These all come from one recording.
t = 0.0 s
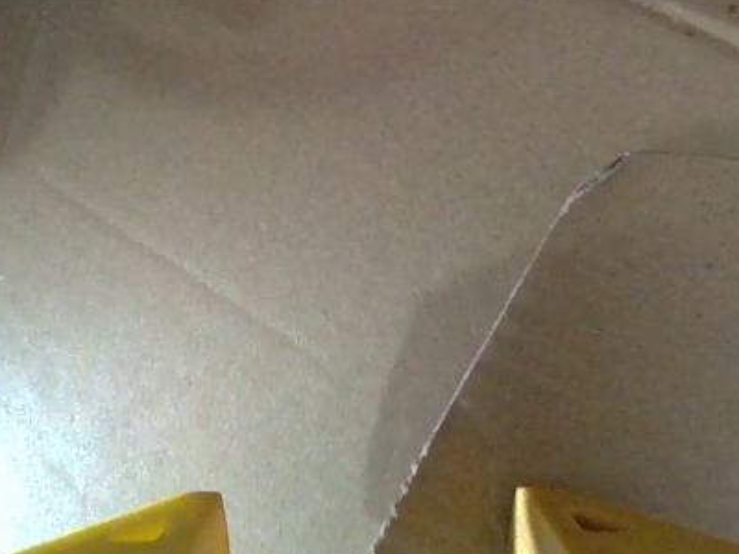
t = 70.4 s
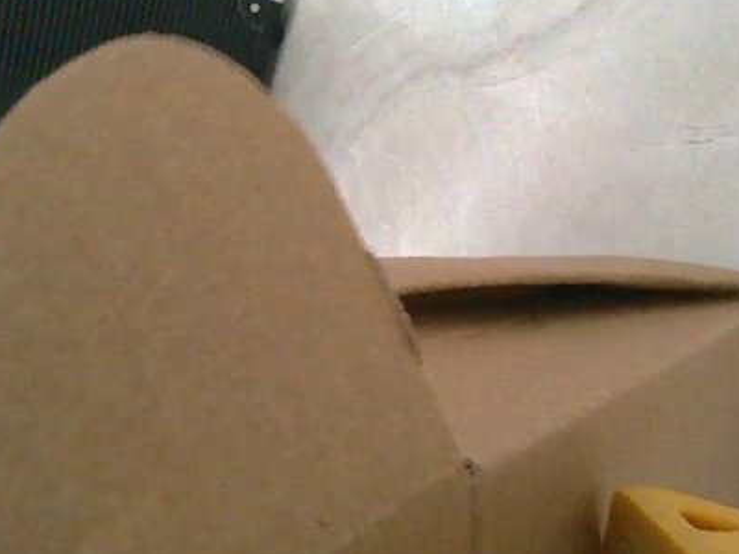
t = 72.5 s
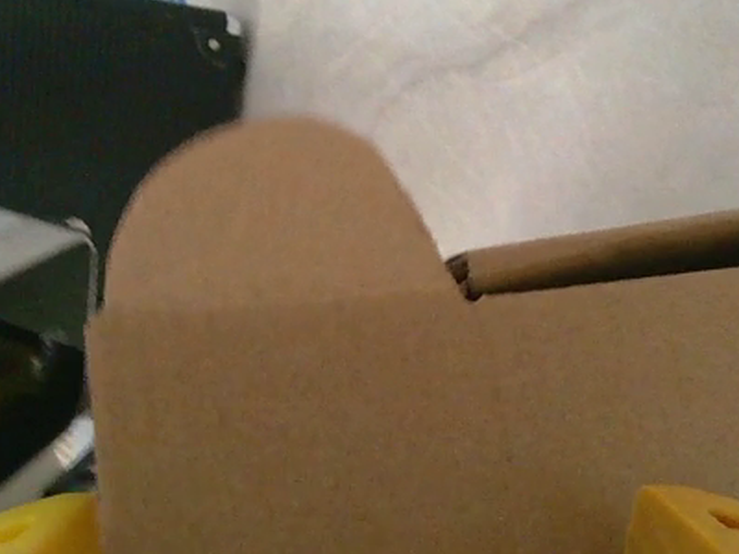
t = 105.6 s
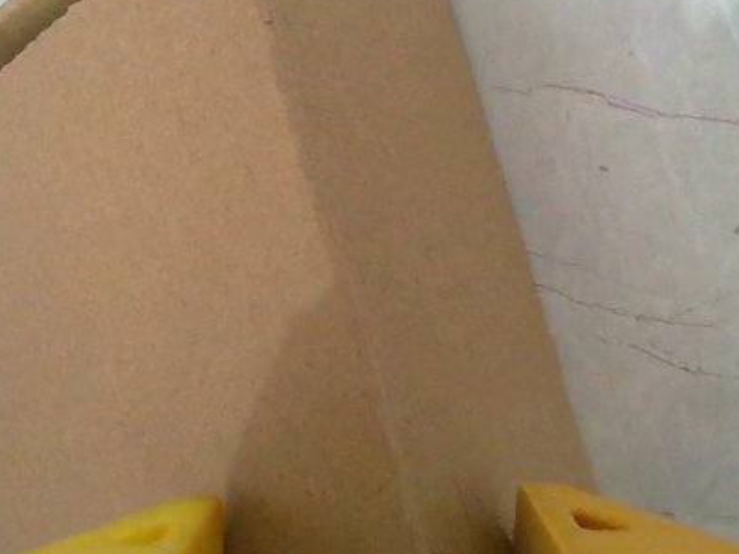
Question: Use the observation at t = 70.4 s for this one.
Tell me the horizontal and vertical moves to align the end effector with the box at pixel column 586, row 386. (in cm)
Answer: Right: 3.1 centimetres / up: 1.2 centimetres.

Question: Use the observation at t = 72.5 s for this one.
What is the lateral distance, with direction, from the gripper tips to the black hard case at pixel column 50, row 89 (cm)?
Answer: Left: 19.1 centimetres.

